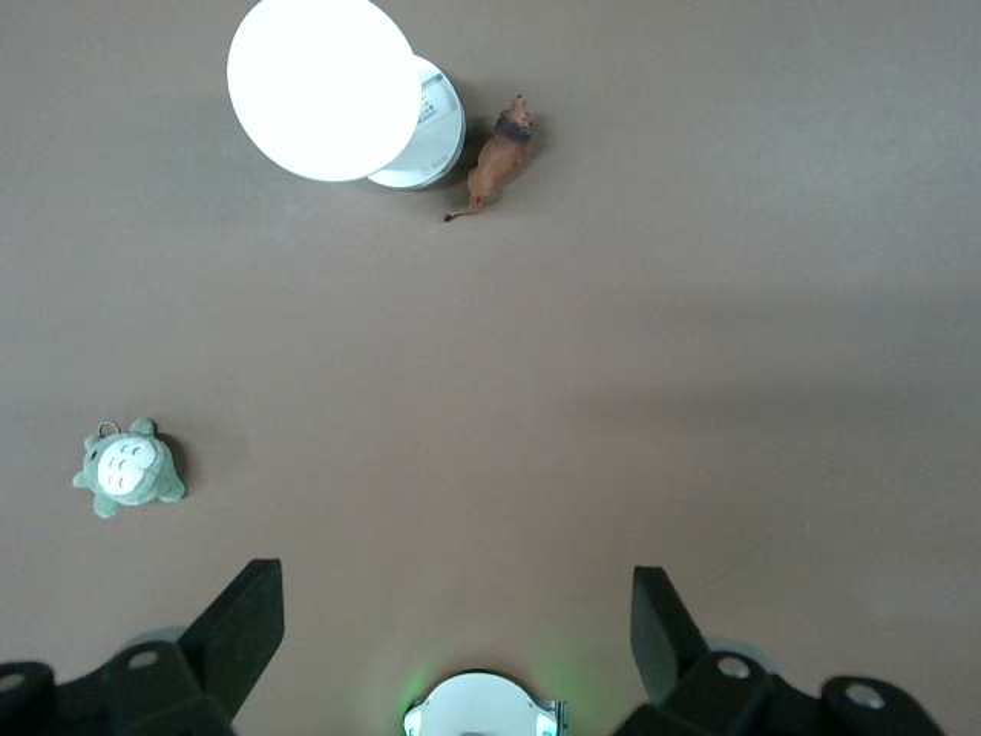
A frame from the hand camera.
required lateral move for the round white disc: left
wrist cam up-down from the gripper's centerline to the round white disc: up: 22.2cm
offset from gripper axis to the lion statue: right: 0.9cm, up: 22.1cm
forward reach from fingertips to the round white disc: 21.9cm
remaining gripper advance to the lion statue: 38.3cm
